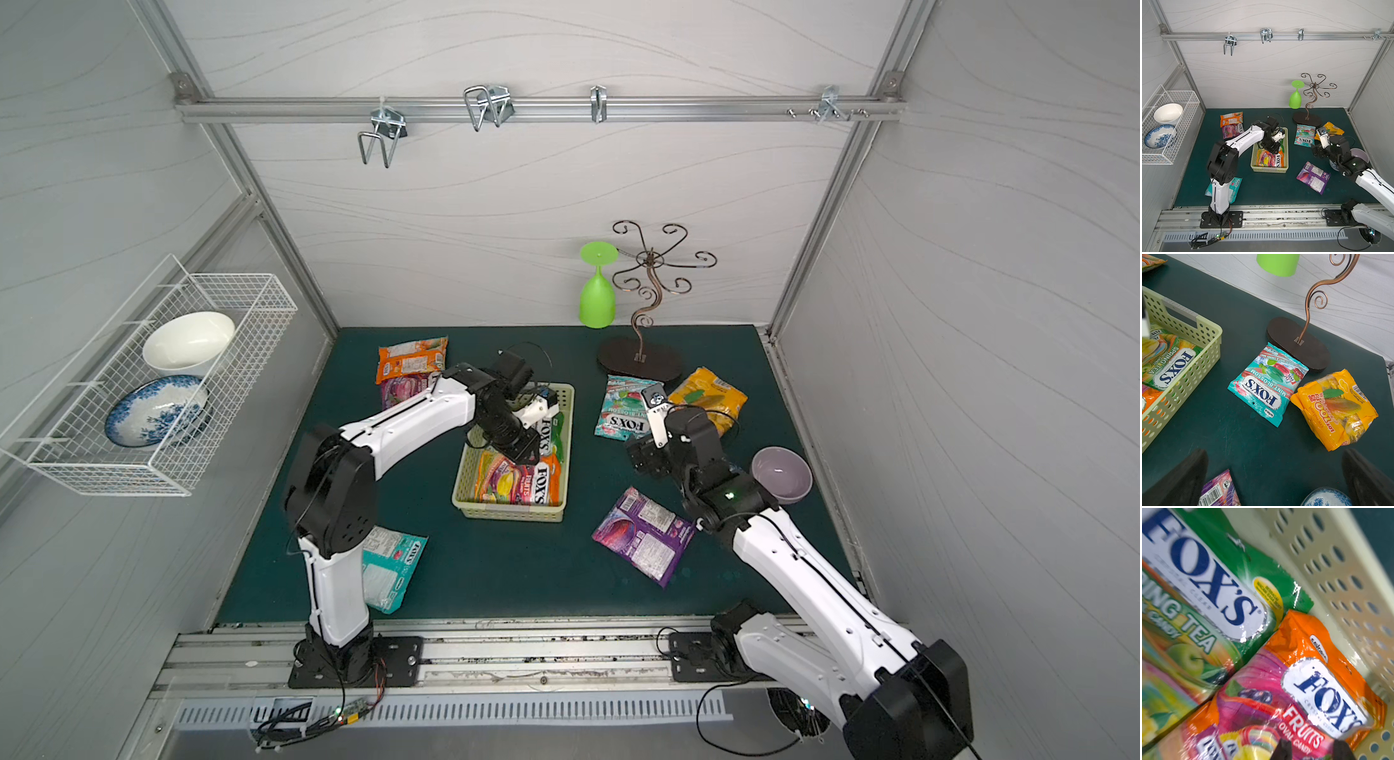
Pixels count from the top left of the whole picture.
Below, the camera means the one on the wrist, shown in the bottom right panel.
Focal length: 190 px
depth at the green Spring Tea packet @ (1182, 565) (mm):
130
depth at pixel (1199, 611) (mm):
135
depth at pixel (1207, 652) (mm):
139
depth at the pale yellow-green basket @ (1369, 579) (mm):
73
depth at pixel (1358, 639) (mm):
134
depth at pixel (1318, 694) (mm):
135
